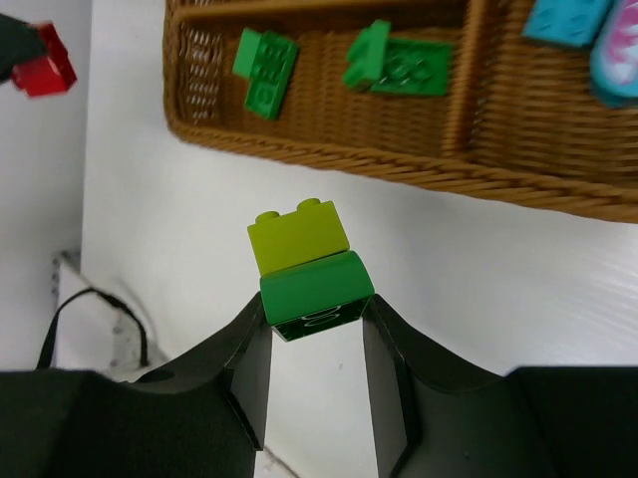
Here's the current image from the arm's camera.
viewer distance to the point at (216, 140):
318 millimeters
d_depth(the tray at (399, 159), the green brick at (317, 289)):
111 millimeters
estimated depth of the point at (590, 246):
227 millimeters
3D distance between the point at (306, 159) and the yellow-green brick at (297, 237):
141 millimeters
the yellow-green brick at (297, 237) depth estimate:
135 millimeters
